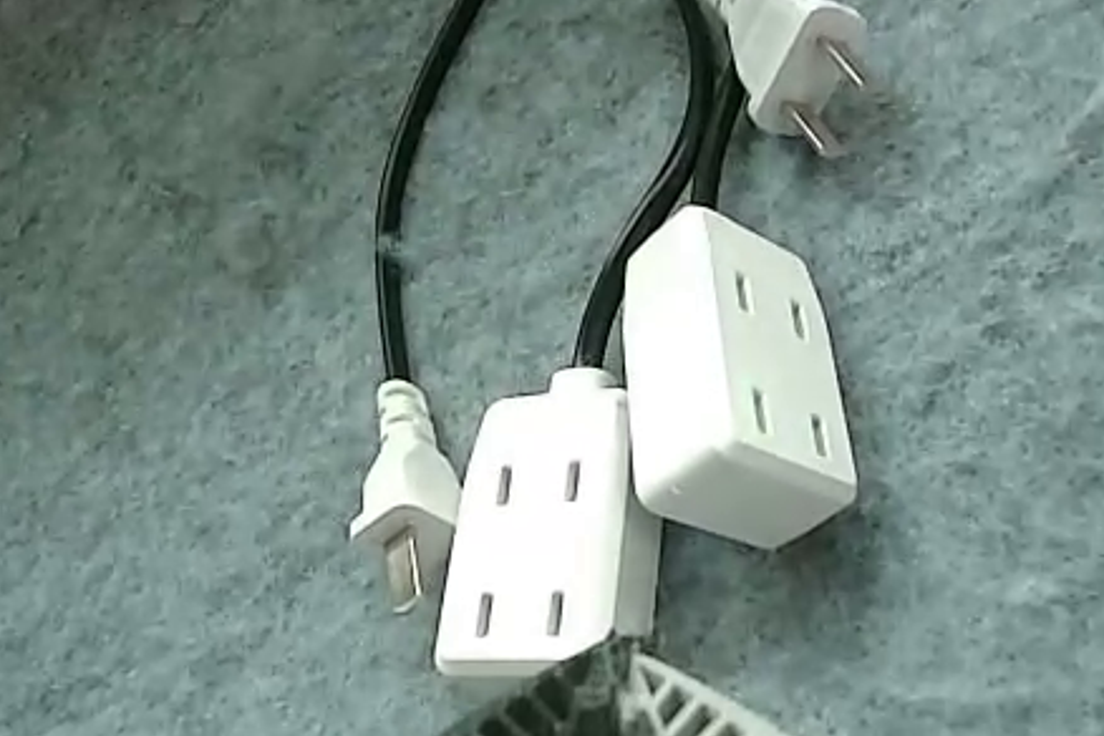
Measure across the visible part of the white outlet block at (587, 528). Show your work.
Real size: about 3.2 cm
Edges: (459, 515), (659, 536)
Size in pixels = sqrt((659 - 459)^2 + (536 - 515)^2) = 201 px
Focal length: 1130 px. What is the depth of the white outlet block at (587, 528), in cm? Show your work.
Distance from the camera = focal length * real size / size in pixels = 1130 * 3.2 / 201 = 18.0 cm
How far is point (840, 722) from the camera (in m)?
0.167
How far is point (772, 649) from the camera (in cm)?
17.5
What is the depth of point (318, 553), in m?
0.217
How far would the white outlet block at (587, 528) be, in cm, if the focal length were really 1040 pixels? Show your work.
Distance from the camera = focal length * real size / size in pixels = 1040 * 3.2 / 201 = 16.6 cm
